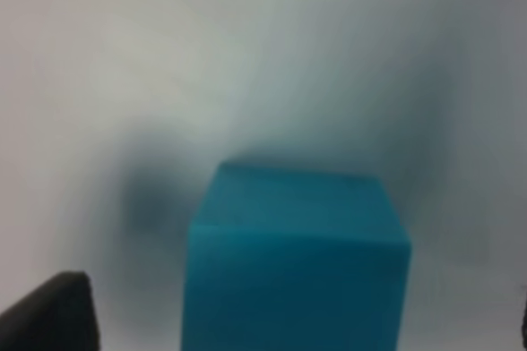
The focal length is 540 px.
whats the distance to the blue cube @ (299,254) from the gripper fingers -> 2.0 centimeters
